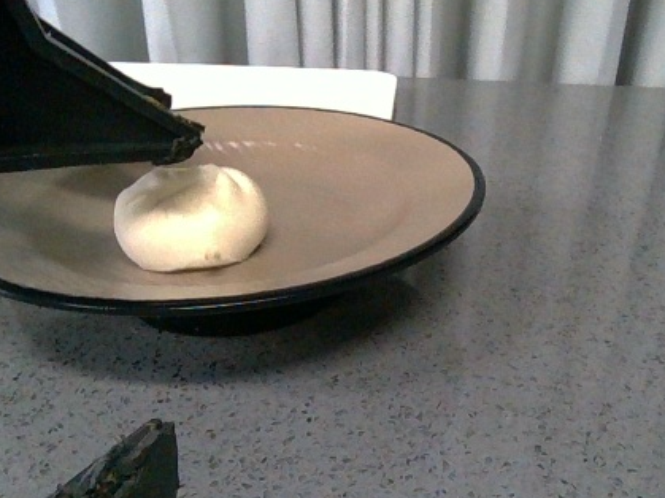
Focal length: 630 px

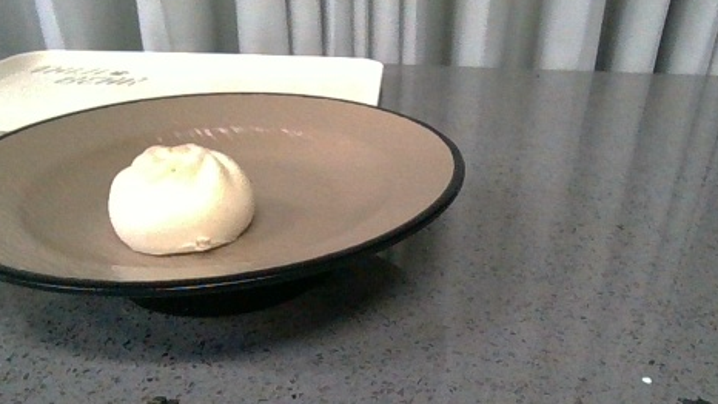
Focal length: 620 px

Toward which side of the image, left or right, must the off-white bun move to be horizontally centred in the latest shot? right
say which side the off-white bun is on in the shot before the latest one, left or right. left
